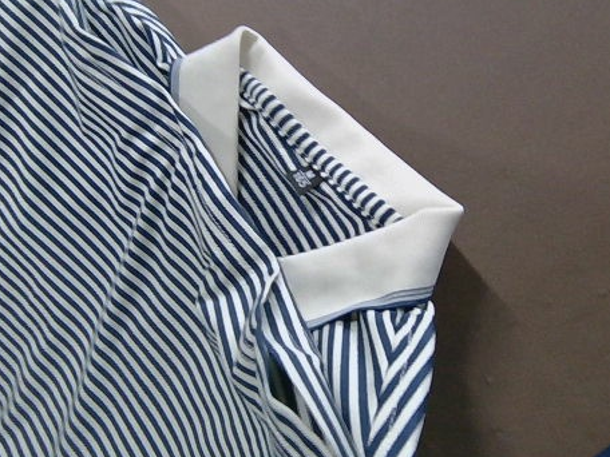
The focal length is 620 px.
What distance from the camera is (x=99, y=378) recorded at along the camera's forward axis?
1.056 feet

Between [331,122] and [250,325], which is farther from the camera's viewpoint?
[331,122]

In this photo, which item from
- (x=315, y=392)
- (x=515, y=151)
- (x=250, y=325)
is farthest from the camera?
(x=515, y=151)

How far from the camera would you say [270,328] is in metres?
0.259

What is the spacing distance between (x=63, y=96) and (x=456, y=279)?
0.226 metres

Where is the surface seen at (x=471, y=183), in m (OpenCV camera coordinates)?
(0.080, -0.021, 0.293)

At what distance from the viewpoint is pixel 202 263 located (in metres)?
0.300

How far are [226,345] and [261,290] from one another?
1.16 inches

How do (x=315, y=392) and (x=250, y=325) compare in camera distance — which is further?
(x=250, y=325)

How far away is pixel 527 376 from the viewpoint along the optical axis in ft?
0.921

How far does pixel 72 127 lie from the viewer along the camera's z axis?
334 millimetres

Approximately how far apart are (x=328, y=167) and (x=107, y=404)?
0.540 ft

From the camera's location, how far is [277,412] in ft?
0.724

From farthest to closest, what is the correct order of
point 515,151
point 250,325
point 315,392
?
point 515,151, point 250,325, point 315,392

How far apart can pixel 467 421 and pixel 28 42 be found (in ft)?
0.988

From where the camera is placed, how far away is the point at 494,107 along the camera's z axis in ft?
0.959

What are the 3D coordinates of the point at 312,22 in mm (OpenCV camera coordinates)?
(4, -106, 317)

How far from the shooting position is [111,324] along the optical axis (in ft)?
1.052

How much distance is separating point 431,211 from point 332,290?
0.185 feet

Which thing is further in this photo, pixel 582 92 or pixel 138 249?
pixel 138 249

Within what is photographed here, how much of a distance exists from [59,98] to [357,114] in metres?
0.160

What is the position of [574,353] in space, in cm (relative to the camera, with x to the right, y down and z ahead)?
(12.3, 5.7, 27.7)

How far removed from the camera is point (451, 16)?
0.984 feet
